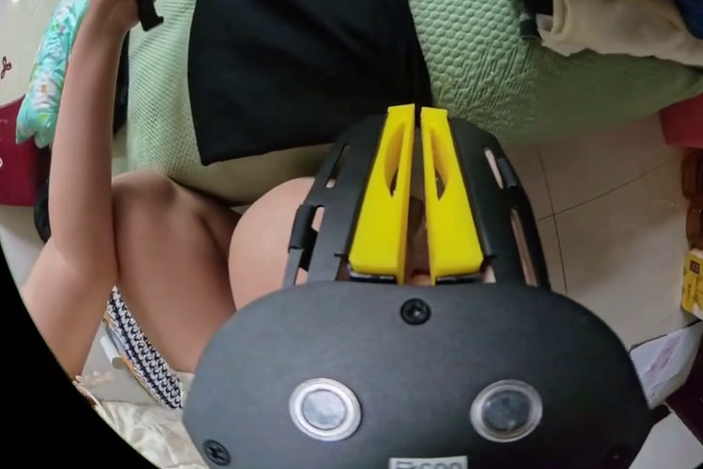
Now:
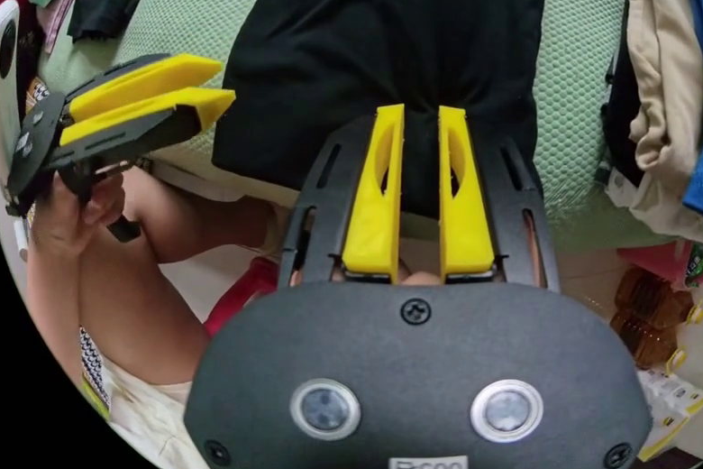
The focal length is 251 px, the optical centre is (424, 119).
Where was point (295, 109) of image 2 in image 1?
[236, 94]
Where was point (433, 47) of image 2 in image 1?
out of view
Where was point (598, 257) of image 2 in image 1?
[647, 153]
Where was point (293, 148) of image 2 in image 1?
[244, 123]
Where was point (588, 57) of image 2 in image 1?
out of view
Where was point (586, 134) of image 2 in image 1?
out of view
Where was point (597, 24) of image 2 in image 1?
out of view
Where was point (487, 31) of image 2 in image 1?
out of view
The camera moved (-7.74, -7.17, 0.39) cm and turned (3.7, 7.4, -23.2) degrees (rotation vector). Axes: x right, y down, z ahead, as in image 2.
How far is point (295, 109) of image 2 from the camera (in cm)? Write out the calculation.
Match in image 1: (236, 94)
Lens distortion: too large to triangulate
Estimated depth ≈ 16.1 cm
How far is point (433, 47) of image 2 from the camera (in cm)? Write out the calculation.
Match in image 1: out of view, so can't triangulate
Estimated depth ≈ 16.9 cm
